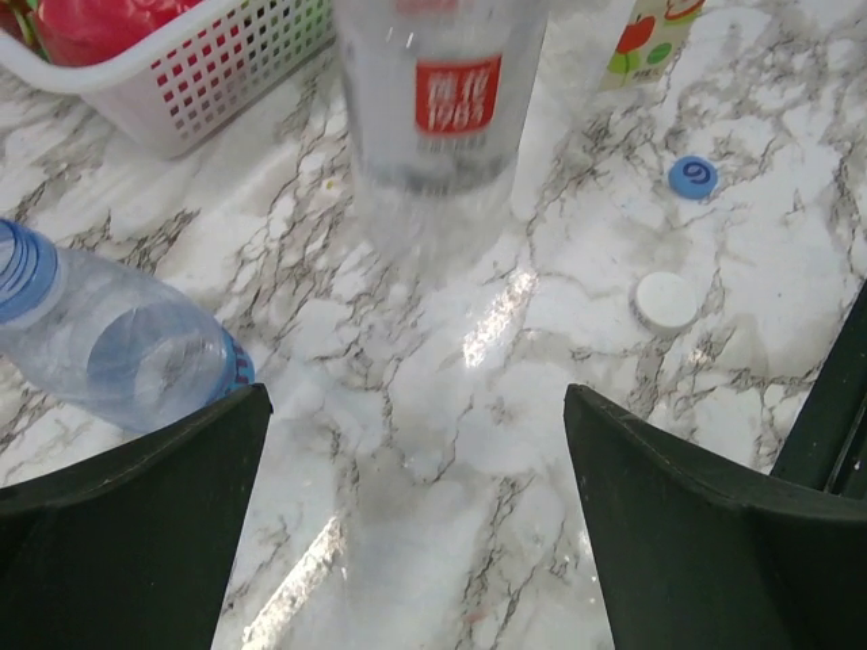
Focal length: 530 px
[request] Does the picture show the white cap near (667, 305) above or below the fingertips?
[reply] Above.
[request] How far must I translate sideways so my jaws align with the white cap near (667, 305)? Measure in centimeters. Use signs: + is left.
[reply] -14.7
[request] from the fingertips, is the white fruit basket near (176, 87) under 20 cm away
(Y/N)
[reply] N.
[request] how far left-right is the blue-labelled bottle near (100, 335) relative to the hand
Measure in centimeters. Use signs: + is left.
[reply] 11.0
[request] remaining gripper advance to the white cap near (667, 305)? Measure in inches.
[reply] 5.4
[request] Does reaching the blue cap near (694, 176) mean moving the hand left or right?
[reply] right
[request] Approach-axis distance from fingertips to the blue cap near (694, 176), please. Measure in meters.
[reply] 0.232
